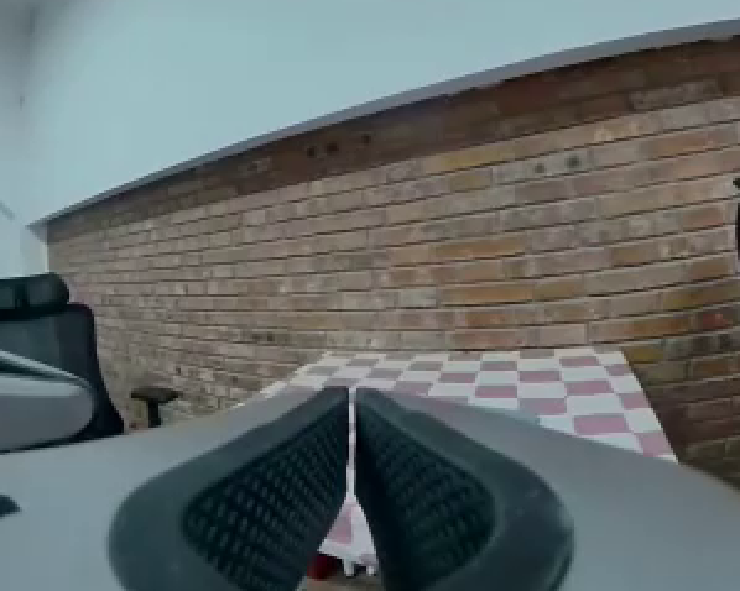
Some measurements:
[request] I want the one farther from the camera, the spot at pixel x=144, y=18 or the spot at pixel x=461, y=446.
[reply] spot at pixel x=144, y=18
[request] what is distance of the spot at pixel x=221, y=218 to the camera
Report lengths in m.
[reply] 1.295
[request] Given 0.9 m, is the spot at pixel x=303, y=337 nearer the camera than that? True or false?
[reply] false
